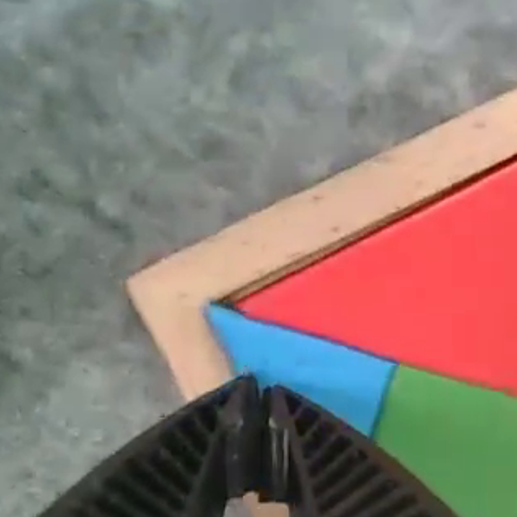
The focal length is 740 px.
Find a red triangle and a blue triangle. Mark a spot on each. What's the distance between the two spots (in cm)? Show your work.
Red triangle: pixel (503, 287), depth ≈ 13.0 cm
Blue triangle: pixel (344, 380), depth ≈ 12.8 cm
Gap across the image ≈ 3.2 cm
Depth gap = 13.0 − 12.8 = 0.2 cm
Total distance = √(gap across the image² + depth gap²) = √(3.2² + 0.2²) = 3.2 cm
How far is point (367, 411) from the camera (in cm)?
12.9
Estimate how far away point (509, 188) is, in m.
0.13
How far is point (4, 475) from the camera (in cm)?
12.8
